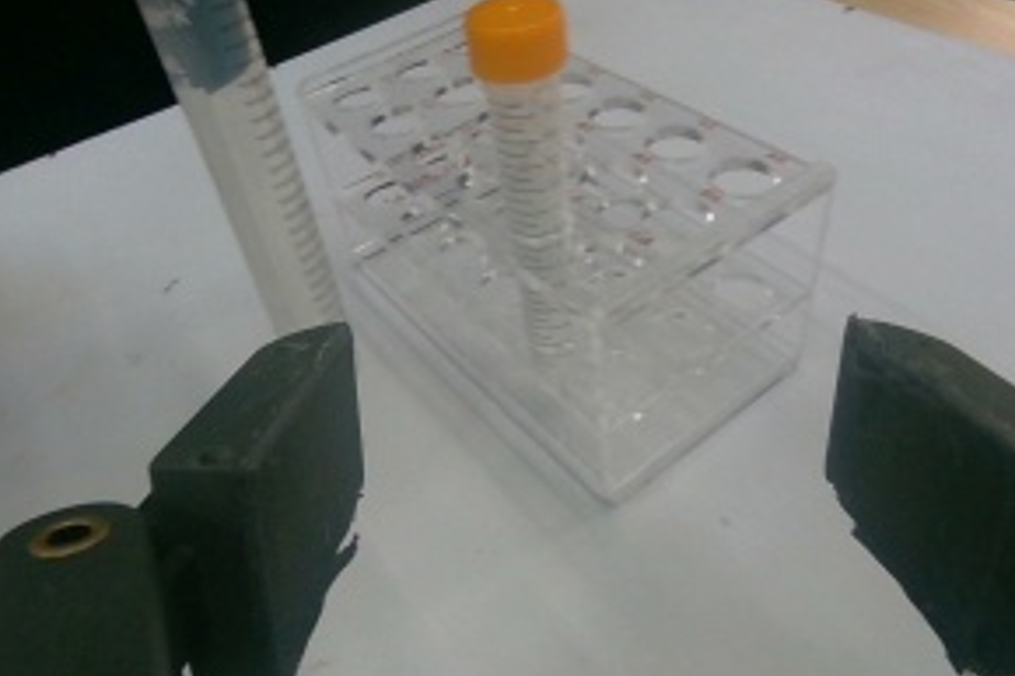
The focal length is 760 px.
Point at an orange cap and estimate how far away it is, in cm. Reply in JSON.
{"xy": [512, 22], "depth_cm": 14.9}
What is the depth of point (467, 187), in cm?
20.0
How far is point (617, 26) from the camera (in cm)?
41.5
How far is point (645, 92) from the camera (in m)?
0.227
